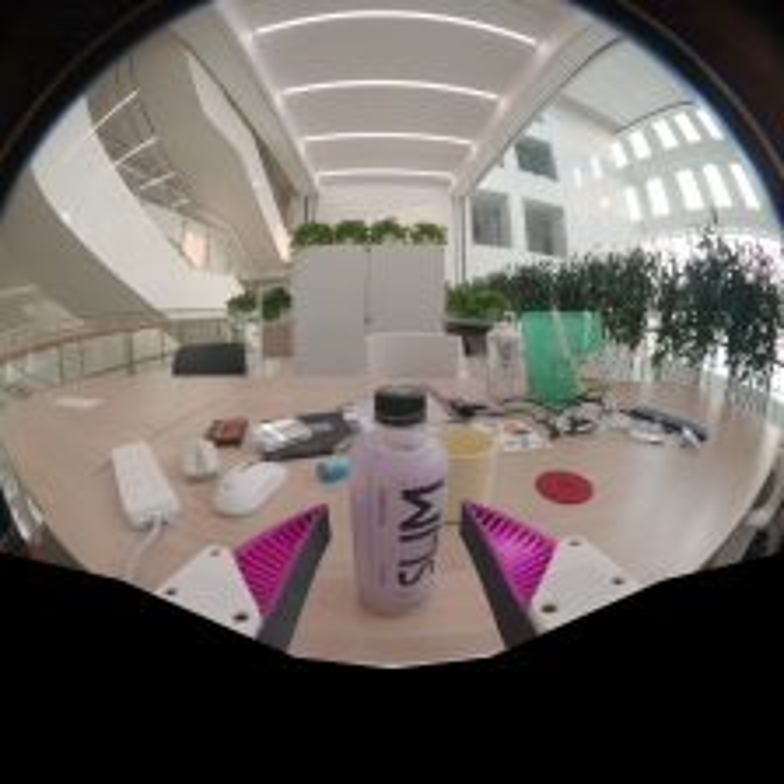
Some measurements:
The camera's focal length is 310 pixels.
**Question:** I'm curious how wide the capped bottle at (407, 509) is. Give it in cm.
**Answer:** 6 centimeters, roughly.

**Question:** Depth check: which is nearer the camera, the green bag at (561, 351) or the capped bottle at (407, 509)?
**Answer:** The capped bottle is in front.

